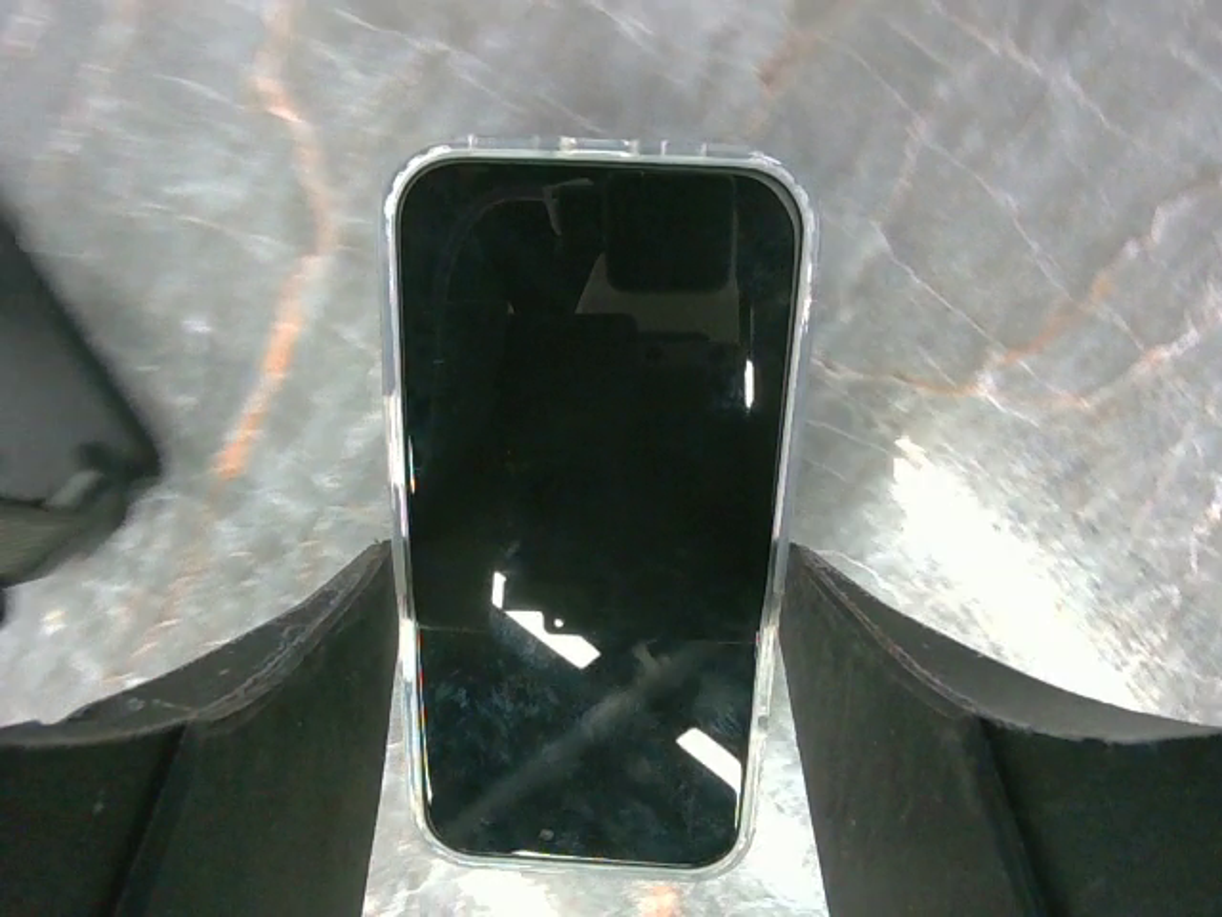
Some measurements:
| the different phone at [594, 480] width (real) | 0.07 m |
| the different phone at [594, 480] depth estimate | 0.14 m |
